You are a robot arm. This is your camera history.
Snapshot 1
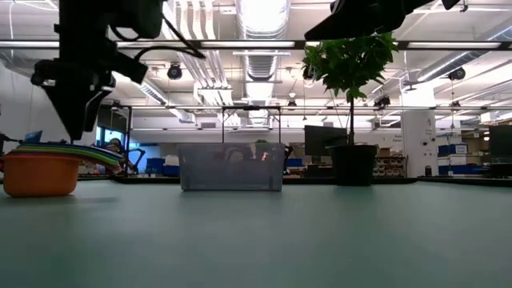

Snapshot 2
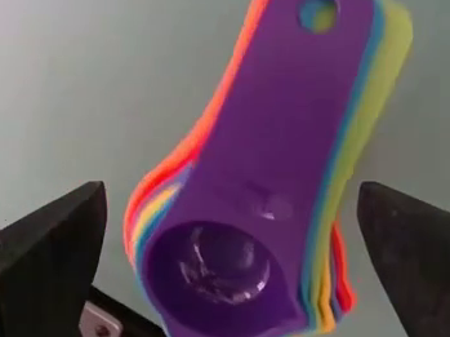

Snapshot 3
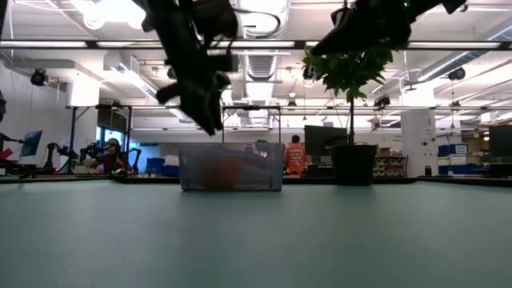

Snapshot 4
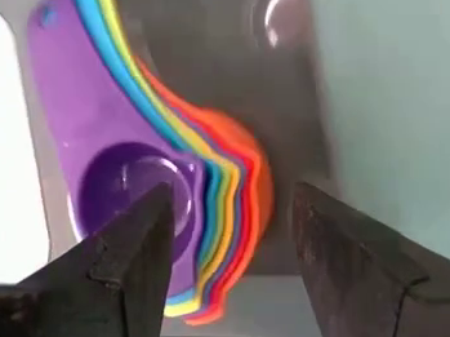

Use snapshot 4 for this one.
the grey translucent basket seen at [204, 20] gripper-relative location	Left: 1 centimeter, then up: 3 centimeters, then forward: 13 centimeters
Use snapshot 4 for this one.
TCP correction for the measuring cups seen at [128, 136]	Left: 3 centimeters, then up: 0 centimeters
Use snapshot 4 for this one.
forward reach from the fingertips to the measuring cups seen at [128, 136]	4 centimeters
